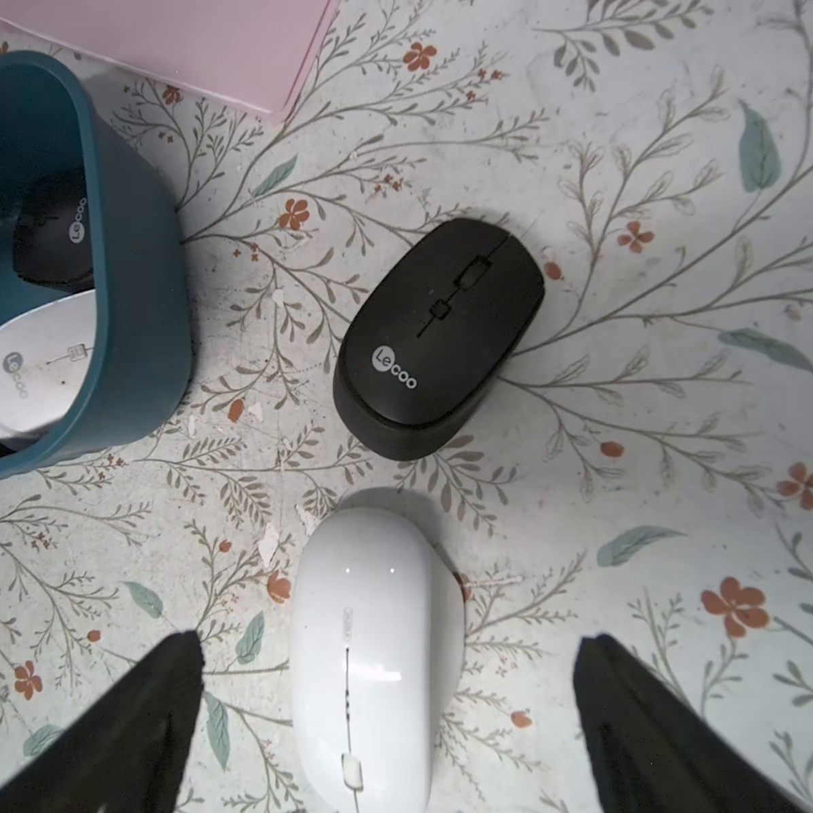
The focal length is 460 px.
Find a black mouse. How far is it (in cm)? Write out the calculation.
Position in the image: (437, 328)
Edge pixels: (362, 442), (502, 228)
Size in the image = sqrt((502 - 362)^2 + (442 - 228)^2) = 256 px
Real size: about 9.8 cm
Distance from the camera = focal length * real size / size in the image = 460 * 9.8 / 256 = 17.6 cm
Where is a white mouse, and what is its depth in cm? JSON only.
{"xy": [35, 357], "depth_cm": 20.3}
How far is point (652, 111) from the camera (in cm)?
18.6
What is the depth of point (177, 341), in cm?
21.0
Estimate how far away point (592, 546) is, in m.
0.176
